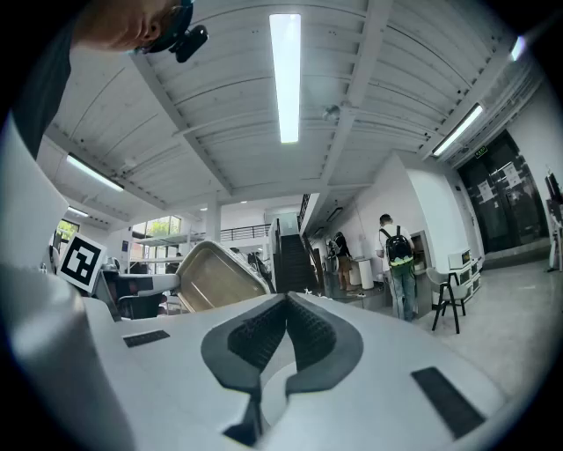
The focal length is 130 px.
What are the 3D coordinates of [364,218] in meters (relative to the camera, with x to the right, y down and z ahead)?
(2.201, -0.240, 3.371)

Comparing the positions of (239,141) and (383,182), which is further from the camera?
(383,182)

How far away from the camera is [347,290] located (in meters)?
3.12

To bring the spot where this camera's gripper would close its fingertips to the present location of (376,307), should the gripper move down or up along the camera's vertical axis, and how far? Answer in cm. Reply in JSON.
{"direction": "down", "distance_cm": 154.1}

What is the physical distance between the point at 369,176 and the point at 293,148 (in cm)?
214.7

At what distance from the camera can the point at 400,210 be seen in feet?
6.84

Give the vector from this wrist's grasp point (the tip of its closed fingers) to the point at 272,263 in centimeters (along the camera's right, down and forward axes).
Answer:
(-41.3, 114.9, 421.9)

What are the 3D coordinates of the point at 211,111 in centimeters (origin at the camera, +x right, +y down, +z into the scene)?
(-89.5, -141.8, 120.1)

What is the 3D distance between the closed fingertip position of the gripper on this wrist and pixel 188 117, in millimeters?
2169

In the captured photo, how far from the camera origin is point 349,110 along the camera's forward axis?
3.929ft

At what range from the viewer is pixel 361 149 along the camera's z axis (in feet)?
6.78

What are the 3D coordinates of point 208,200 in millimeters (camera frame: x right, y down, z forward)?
(-1758, -622, 2777)

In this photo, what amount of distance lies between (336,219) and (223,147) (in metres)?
4.76

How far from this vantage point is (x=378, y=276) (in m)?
2.57

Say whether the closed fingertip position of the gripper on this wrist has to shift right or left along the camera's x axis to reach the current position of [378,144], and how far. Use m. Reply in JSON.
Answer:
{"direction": "right", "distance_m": 1.725}

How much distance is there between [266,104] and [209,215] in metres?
2.34

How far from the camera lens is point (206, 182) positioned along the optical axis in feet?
8.18

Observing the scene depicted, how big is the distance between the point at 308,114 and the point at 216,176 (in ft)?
5.90

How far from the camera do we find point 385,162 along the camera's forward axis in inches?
90.00

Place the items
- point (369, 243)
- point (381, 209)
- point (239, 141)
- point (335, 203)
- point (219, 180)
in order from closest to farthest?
point (239, 141) < point (219, 180) < point (381, 209) < point (369, 243) < point (335, 203)

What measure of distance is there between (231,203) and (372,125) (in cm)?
312.4

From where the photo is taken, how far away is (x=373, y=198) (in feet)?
9.52

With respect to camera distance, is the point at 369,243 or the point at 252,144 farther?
the point at 369,243

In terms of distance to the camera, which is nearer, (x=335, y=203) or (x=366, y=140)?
(x=366, y=140)

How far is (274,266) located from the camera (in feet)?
14.34

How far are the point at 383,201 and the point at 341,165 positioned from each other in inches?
49.02

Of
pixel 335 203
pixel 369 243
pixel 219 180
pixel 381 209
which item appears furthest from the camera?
pixel 335 203
